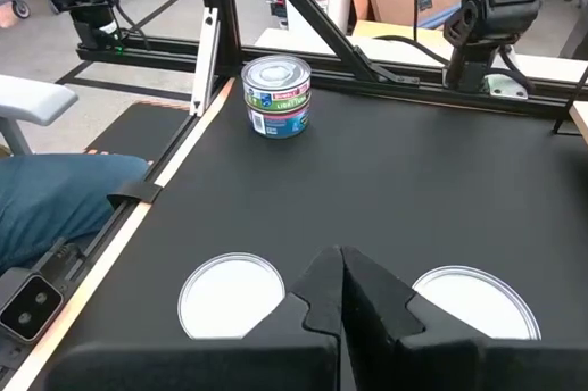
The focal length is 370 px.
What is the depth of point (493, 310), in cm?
24.5
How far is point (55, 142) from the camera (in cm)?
185.6
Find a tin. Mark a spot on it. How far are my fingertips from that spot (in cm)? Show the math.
Where the fingertips would meet: pixel (338, 261), depth ≈ 10.9 cm
Tin: pixel (232, 291), depth ≈ 30.4 cm
Ahead = object depth - fingertip depth = 30.4 - 10.9 = 19.5 cm
Right of the fingertips ≈ -6.8 cm
Down from the fingertips ≈ 5.8 cm
Total distance = √(ahead² + right² + down²) = √(19.5² + (-6.8)² + 5.8²) = 21.5 cm
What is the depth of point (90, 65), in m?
2.387
